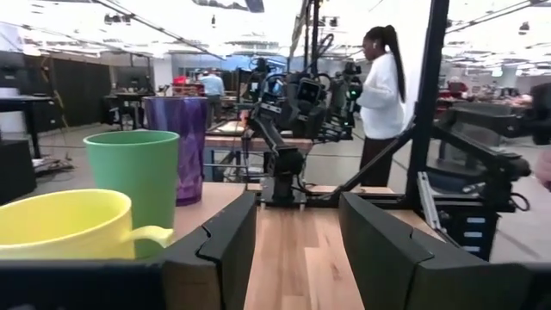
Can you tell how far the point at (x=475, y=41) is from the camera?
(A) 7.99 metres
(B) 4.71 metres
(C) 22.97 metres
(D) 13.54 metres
B
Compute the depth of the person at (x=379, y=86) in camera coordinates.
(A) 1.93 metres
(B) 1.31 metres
A
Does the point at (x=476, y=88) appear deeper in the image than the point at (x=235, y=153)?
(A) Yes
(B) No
A
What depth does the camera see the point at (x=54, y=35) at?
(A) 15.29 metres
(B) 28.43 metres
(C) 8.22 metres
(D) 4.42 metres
D
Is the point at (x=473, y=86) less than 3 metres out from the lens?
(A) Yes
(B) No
B
